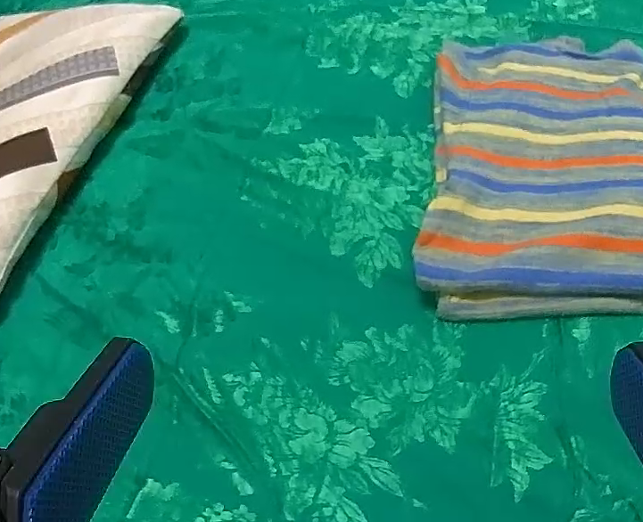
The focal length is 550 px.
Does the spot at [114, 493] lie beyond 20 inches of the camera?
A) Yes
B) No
B
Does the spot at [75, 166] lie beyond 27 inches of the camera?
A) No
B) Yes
A
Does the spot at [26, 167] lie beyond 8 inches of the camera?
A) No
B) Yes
B
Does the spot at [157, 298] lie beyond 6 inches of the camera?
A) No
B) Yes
B
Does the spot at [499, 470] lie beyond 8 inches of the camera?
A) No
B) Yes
B
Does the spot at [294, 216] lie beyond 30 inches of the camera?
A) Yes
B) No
B
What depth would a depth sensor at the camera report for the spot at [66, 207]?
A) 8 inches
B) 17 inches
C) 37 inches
B
